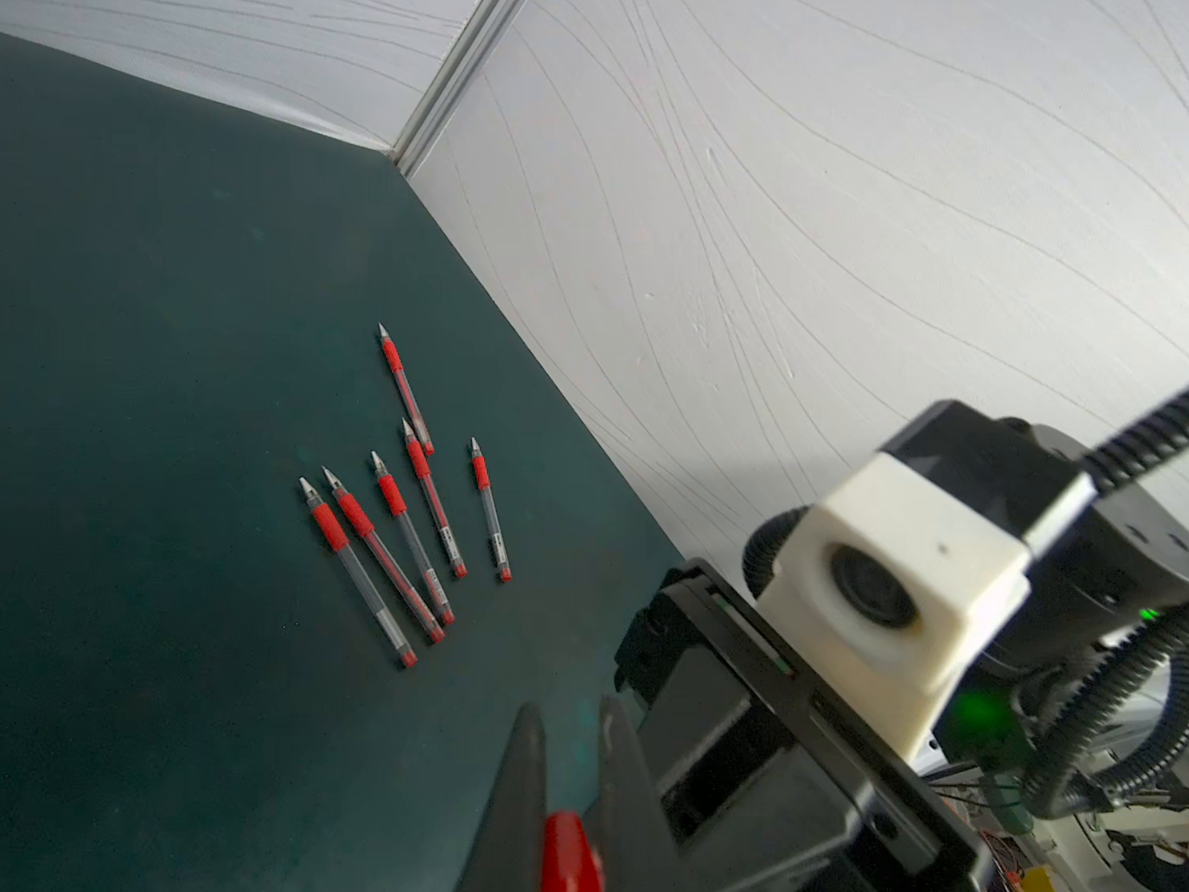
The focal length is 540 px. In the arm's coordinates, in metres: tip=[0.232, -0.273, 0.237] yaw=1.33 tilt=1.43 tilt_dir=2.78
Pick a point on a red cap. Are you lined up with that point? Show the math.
Red cap: pixel (568, 872)
Where the gripper would land if it went straight down: below the image
Gap right in the image ≈ -0.002 m
Gap up in the image ≈ -0.020 m, after correcting for the viewing angle (in raw pixels, the point is above the landing spot)
Image right, in the arm's axes = (cos(yaw), sin(yaw)) = (cos(1.33), sin(1.33)) = (0.238, 0.971)
Image up, in the arm's axes = (-sin(yaw), cos(yaw)) = (-0.971, 0.238)
Move = gap right · image right + gap up · image up = -0.002 · (0.238, 0.971) + (-0.020) · (-0.971, 0.238) = (0.019, -0.007) m
New position = tip + move = (0.232, -0.273) + (0.019, -0.007) = (0.251, -0.280) m
Length of the move = √(0.019² + (-0.007)²) = 0.02025 m
Lined up (within 0.02 m)? 0.02025 ≥ 0.02, so no
